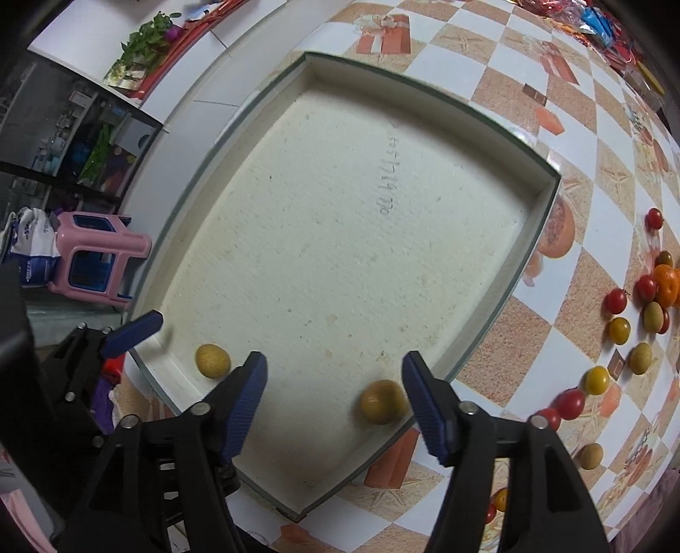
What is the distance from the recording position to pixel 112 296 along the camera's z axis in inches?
33.69

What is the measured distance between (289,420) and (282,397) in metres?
0.018

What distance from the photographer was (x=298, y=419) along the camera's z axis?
166mm

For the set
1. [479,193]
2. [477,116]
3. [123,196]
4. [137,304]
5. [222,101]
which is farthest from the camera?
[123,196]

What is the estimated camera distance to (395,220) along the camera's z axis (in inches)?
6.09

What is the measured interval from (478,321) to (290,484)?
176 mm

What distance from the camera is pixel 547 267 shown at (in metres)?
0.133

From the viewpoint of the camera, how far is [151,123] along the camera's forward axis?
33.83 inches

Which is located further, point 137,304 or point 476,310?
point 137,304

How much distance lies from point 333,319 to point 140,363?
0.166 meters

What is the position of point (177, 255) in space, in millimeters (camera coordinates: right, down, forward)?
(-128, -29, 187)

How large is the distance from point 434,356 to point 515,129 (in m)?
0.184

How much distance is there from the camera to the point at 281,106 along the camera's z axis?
171 millimetres

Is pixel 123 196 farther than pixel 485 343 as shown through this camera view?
Yes

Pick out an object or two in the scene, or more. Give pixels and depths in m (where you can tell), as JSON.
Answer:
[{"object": "checkered desk", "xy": [489, 64]}, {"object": "white tray", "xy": [536, 213], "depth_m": 0.121}]

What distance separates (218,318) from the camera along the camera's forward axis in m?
0.182

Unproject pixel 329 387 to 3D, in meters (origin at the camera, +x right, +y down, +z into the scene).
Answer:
(-0.003, 0.063, 0.161)

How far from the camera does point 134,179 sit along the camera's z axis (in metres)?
0.980
